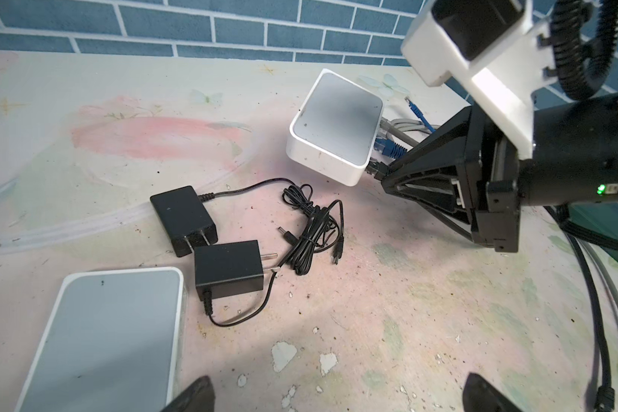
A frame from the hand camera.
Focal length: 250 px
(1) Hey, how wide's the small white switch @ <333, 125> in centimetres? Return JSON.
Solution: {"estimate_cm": 7.0}
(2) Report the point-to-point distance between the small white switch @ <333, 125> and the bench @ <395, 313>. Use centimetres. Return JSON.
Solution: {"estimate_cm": 17.0}
